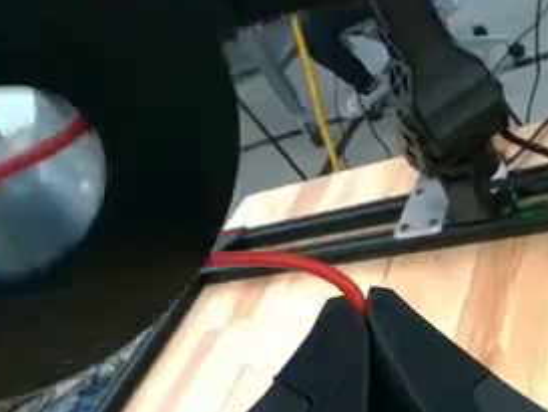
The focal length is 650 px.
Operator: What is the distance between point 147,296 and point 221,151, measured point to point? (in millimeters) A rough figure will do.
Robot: 25 millimeters
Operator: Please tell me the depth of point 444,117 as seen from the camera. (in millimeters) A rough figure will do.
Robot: 515 millimeters
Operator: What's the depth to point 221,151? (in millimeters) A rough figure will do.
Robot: 95 millimeters
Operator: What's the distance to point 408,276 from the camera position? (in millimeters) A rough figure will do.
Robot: 595 millimeters
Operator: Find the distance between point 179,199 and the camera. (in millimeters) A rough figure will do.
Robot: 95 millimeters
